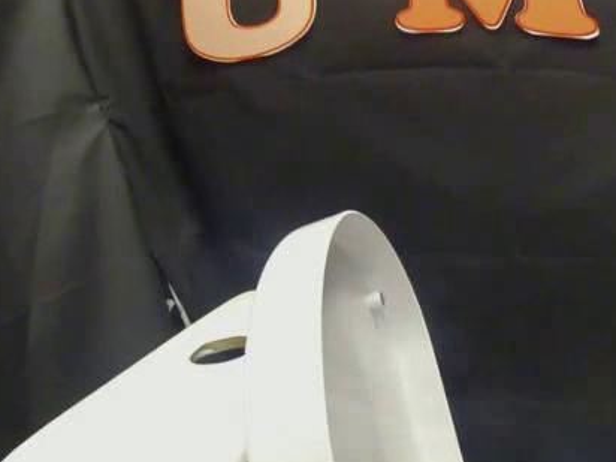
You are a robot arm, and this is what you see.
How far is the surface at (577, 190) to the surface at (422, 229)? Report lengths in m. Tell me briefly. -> It's about 0.321 m.
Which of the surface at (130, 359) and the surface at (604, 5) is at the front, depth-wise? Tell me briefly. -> I'd say the surface at (604, 5).
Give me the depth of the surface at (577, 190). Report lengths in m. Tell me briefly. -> Close to 0.837 m.
